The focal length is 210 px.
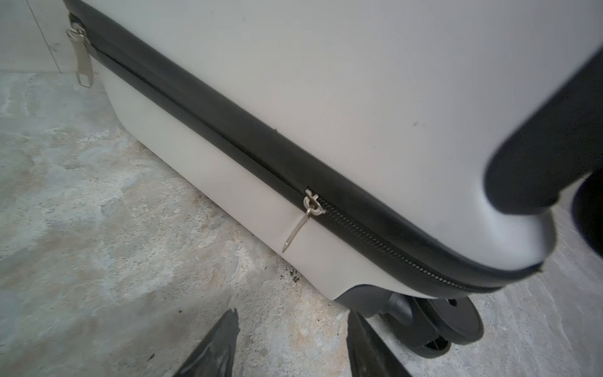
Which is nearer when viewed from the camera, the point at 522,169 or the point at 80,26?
the point at 522,169

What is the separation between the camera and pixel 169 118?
166mm

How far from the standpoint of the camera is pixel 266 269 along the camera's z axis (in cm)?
19.3

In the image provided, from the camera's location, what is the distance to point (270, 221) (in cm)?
16.4

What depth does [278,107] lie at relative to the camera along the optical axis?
0.320 ft

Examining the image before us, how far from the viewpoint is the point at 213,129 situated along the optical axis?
126 mm

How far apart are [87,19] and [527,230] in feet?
0.85

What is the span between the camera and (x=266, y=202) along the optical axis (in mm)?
152

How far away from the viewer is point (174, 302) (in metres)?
0.16

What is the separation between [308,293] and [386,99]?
0.16 metres

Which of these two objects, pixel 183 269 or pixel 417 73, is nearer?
pixel 417 73

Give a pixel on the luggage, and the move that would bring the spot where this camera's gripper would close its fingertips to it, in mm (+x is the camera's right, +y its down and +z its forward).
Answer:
(359, 81), offset (25, -91, -18)

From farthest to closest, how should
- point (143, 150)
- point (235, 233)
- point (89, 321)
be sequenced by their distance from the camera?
1. point (143, 150)
2. point (235, 233)
3. point (89, 321)

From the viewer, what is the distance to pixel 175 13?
0.11 metres

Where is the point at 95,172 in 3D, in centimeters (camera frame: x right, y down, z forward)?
(-19.8, -2.6, 21.2)

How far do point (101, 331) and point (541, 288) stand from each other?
0.47m

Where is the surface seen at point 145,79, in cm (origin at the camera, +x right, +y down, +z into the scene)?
(-9.7, -7.4, 14.0)

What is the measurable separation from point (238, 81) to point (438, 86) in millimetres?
84
